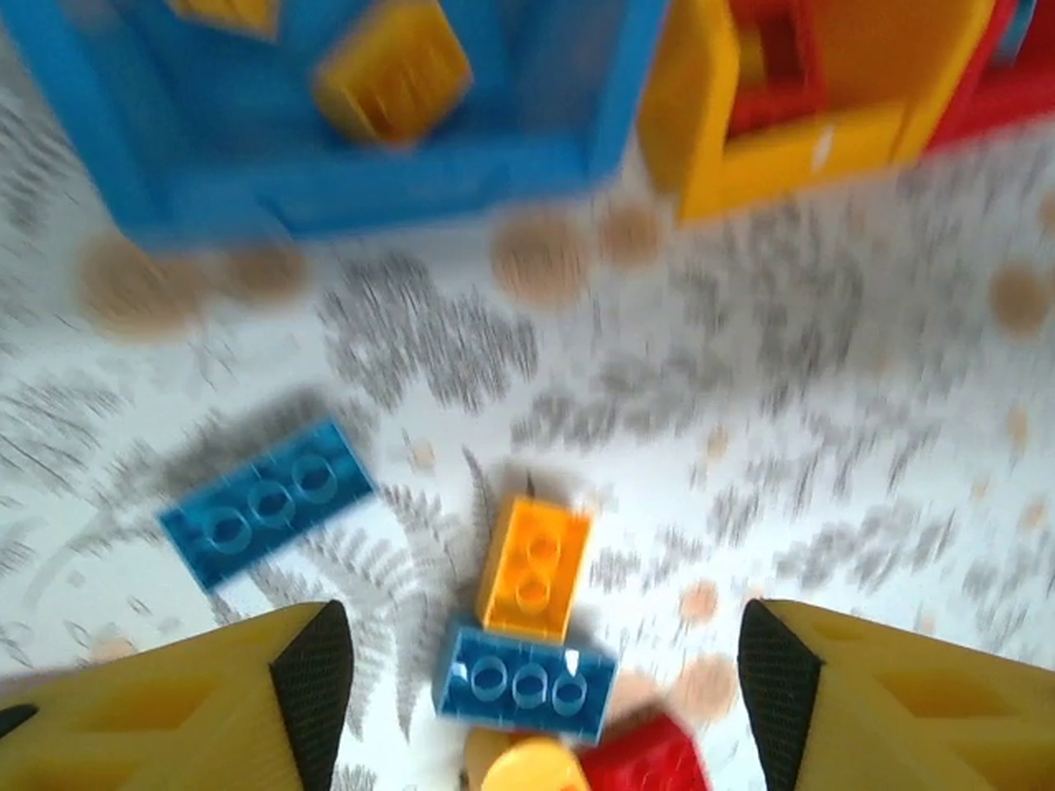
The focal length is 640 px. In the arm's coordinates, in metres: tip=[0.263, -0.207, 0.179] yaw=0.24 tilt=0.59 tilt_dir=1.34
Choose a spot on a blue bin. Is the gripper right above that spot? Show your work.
Blue bin: pixel (200, 132)
Going straight down, the gripper lands at: (420, 515)
Gap right in the picture ≈ -0.079 m
Gap up in the picture ≈ 0.140 m
Picture right, in the arm's axes = (cos(yaw), sin(yaw)) = (cos(0.24), sin(0.24)) = (0.971, 0.238)
Picture up, in the arm's axes = (-sin(yaw), cos(yaw)) = (-0.238, 0.971)
Move = gap right · picture right + gap up · picture up = -0.079 · (0.971, 0.238) + 0.140 · (-0.238, 0.971) = (-0.110, 0.117) m
Target = tip + move = (0.263, -0.207) + (-0.110, 0.117) = (0.153, -0.090) m
Distance to move = √((-0.110)² + 0.117²) = 0.161 m
Lined up (within 0.02 m)? 0.161 ≥ 0.02, so no
